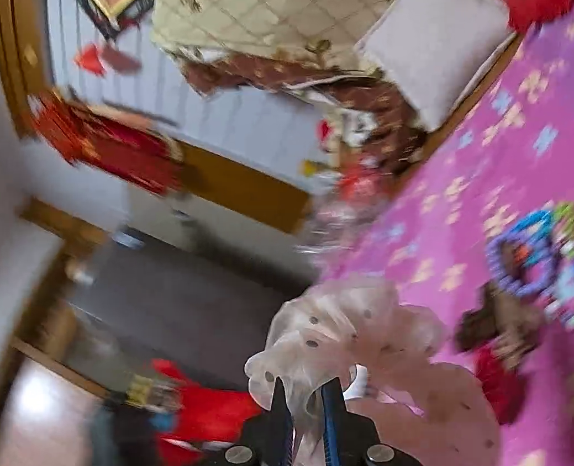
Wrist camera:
closer to camera (the point at 71,154 vs the white dotted scrunchie at 352,329) = The white dotted scrunchie at 352,329
the point at 140,115 depth estimate = 1.52 meters
camera depth of the point at 283,226 = 1.75 meters
